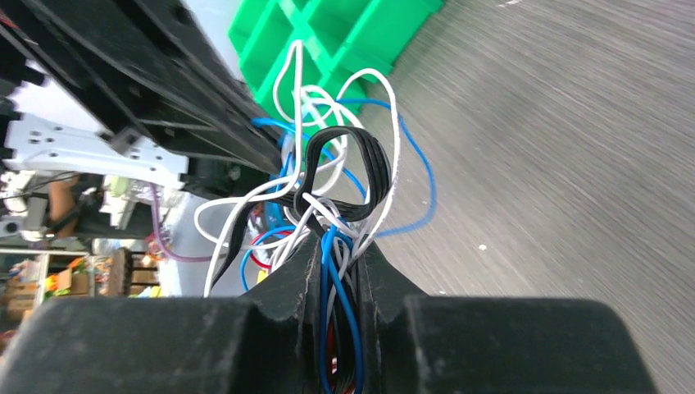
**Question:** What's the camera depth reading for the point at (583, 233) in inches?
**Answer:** 10.8 in

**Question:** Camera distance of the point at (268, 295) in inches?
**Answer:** 3.1 in

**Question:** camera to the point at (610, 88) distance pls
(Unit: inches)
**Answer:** 10.8 in

